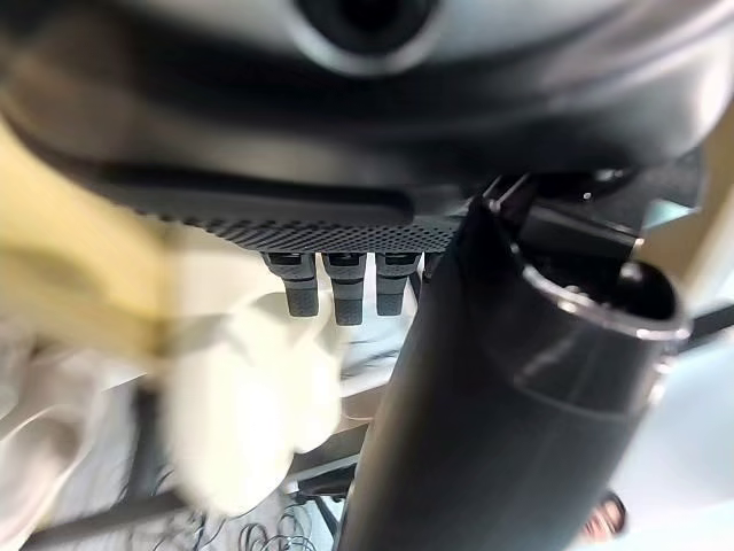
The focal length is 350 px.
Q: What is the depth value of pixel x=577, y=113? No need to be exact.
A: ~4 cm
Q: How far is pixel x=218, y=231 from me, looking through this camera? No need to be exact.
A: ~7 cm
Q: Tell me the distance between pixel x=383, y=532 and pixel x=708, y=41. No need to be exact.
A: ~10 cm
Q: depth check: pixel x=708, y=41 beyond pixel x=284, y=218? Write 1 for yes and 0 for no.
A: 0
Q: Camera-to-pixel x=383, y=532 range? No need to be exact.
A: ~8 cm
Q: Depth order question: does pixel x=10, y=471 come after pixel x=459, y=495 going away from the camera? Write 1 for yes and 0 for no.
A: 1
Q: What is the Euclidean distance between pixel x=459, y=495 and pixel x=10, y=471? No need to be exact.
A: ~49 cm
